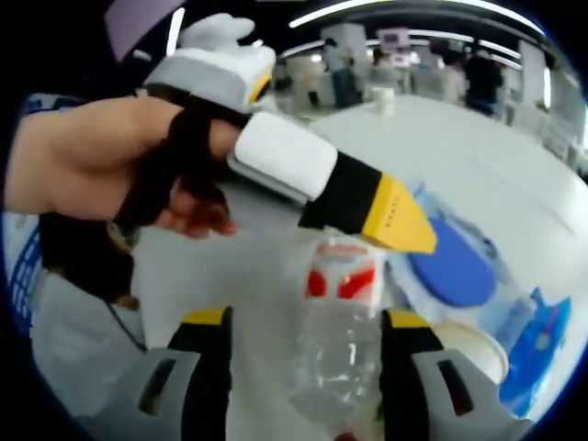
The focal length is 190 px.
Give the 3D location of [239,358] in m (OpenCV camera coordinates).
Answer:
(-0.054, 0.115, 0.131)

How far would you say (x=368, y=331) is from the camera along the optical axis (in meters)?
0.092

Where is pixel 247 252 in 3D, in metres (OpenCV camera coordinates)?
(-0.063, 0.032, 0.217)

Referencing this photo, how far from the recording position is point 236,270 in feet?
0.662

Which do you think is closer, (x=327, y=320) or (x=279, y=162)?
(x=279, y=162)

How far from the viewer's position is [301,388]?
10.8 centimetres

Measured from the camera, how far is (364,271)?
0.112 metres

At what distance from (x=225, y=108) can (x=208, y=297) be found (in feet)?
0.616

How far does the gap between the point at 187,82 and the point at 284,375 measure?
19.7 cm

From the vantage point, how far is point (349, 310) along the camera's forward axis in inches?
3.86

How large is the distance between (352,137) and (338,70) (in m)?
3.308

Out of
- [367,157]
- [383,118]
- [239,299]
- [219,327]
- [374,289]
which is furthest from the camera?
[383,118]

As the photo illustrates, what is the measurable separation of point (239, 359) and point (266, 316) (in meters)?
0.049

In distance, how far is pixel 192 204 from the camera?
0.108 metres

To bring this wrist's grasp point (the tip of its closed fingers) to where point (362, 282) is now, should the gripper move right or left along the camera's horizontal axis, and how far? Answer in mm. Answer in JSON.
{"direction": "right", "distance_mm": 24}

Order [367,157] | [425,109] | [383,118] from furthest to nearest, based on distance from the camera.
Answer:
[425,109] → [383,118] → [367,157]

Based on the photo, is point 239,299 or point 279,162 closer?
point 279,162

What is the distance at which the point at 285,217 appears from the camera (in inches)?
2.79

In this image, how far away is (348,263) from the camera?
0.117 m

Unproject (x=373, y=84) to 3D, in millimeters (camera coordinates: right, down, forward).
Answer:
(958, -1899, 2002)

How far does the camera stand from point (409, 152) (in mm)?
302

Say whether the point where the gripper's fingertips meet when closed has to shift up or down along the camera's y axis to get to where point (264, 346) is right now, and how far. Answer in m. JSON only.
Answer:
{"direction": "down", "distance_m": 0.047}

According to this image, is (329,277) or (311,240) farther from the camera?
(311,240)

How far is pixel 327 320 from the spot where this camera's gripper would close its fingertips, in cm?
2.8

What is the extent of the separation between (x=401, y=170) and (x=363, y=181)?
25.5 centimetres

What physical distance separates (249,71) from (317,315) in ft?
0.461

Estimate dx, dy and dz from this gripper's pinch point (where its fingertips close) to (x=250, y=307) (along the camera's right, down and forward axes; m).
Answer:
(-0.060, 0.022, 0.039)
